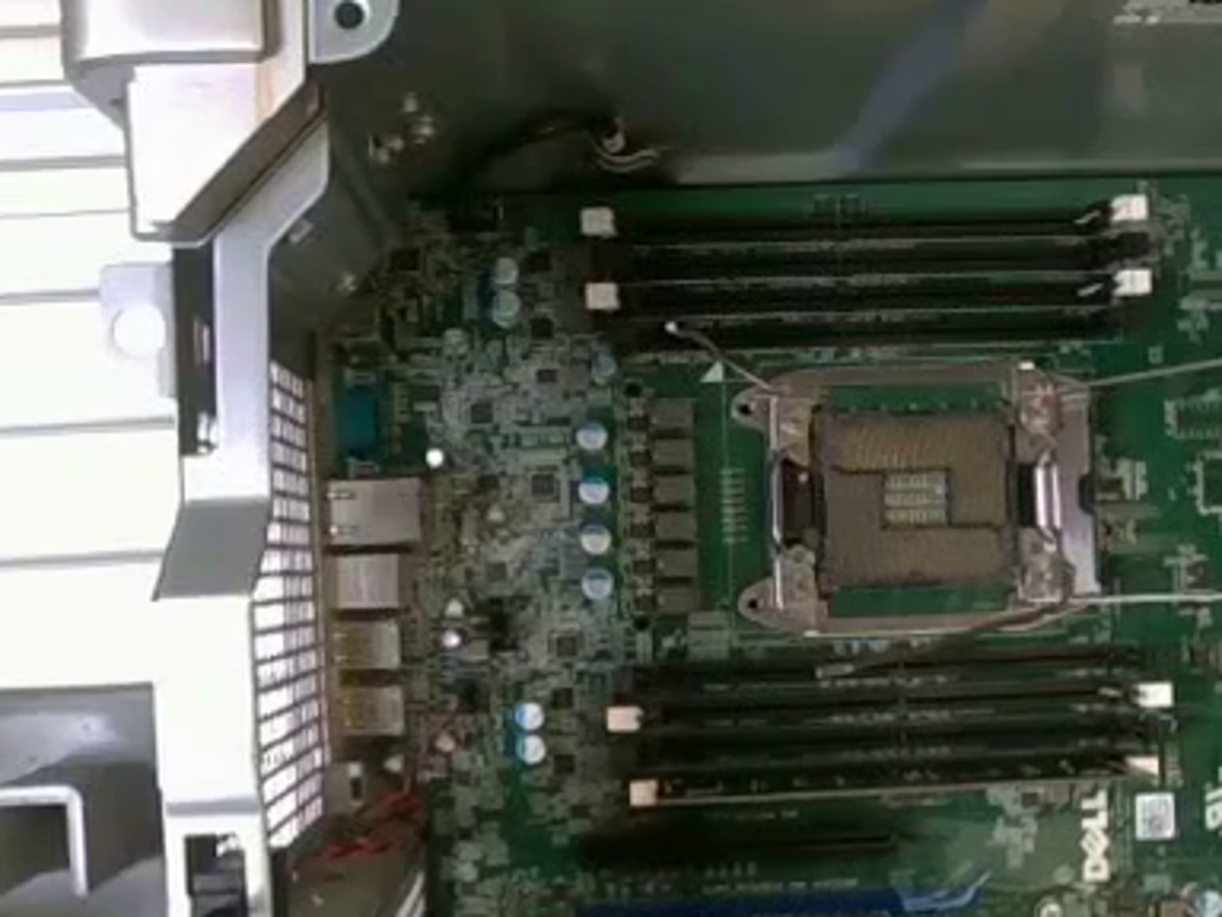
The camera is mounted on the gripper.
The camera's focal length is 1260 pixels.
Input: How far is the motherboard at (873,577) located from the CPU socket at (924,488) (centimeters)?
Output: That's roughly 3.0 cm.
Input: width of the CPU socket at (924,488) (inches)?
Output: Approximately 3.5 in.
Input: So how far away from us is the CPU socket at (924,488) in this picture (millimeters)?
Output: Approximately 359 mm.
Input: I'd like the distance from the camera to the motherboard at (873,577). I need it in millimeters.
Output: Close to 358 mm.
